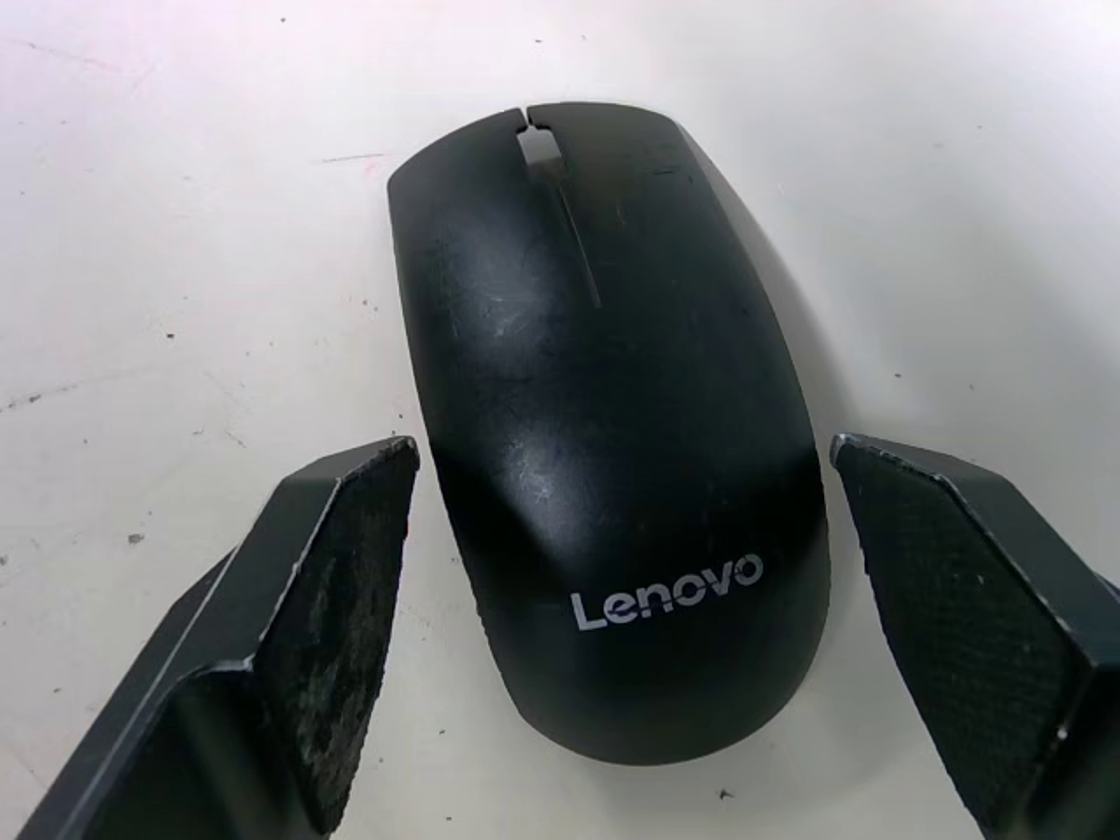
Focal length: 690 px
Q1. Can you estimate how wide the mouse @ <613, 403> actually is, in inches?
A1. 2.3 in

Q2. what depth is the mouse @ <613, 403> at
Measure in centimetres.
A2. 9.4 cm

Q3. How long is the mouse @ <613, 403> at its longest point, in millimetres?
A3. 107 mm

